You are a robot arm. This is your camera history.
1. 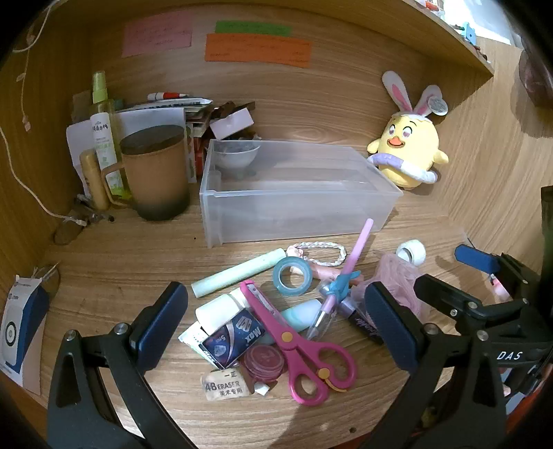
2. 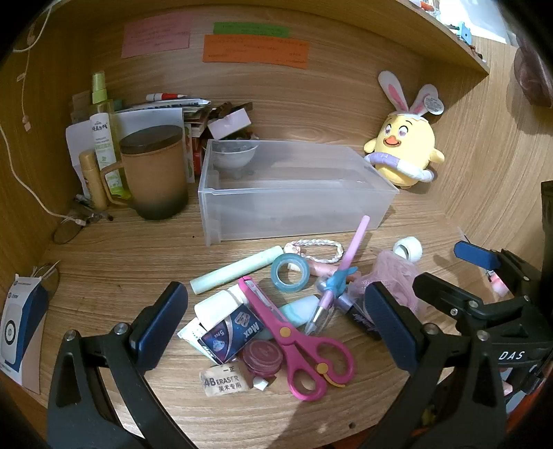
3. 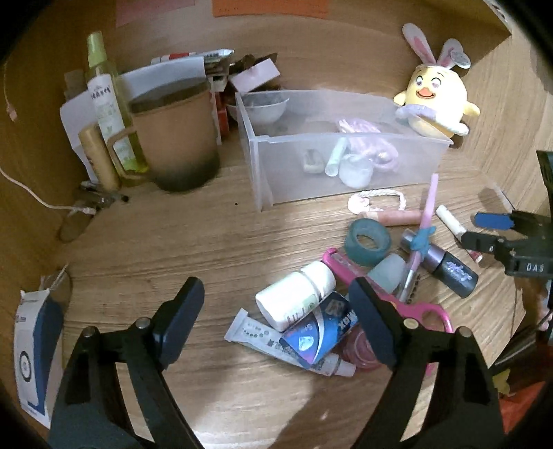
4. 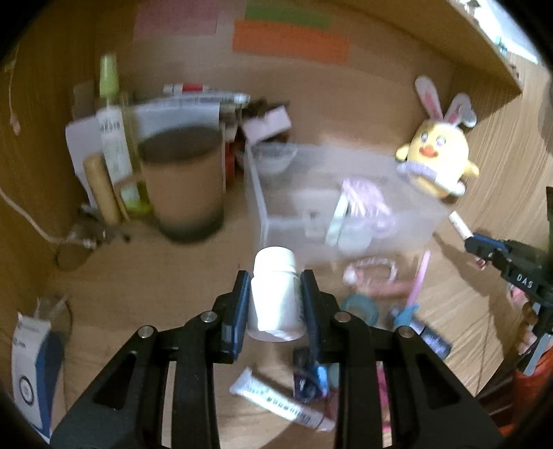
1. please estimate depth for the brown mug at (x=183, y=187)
approx. 18.3 cm
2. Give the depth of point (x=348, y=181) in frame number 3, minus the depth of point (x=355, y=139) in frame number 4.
-20.6 cm
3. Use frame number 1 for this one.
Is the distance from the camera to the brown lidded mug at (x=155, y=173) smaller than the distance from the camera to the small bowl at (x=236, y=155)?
yes
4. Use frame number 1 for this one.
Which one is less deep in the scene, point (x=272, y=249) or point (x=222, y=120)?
point (x=272, y=249)
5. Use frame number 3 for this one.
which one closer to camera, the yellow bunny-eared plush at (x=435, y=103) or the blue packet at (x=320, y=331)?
the blue packet
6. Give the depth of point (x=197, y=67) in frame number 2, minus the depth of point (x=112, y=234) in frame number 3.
12.2 cm
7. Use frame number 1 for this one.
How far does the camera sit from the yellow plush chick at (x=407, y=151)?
approx. 36.0 cm
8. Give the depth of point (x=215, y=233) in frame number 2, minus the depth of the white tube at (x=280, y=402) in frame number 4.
12.8 cm
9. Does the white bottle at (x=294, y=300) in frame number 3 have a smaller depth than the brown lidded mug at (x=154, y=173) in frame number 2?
yes
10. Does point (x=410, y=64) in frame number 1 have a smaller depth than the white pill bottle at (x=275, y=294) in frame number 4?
no
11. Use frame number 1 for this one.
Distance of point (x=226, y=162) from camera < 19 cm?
no
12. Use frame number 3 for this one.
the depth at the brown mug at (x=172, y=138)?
approx. 17.5 cm
